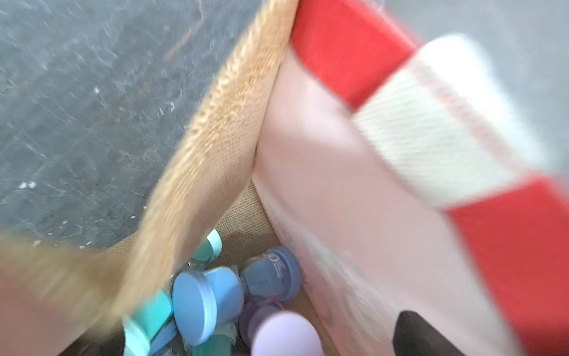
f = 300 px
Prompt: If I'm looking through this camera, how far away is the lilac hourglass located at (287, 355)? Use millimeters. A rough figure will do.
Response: 182 millimeters.

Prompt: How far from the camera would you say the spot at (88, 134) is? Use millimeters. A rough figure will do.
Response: 283 millimeters.

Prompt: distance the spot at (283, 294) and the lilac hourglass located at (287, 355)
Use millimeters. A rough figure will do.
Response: 73 millimeters.

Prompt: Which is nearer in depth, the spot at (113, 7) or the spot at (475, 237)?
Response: The spot at (475, 237).

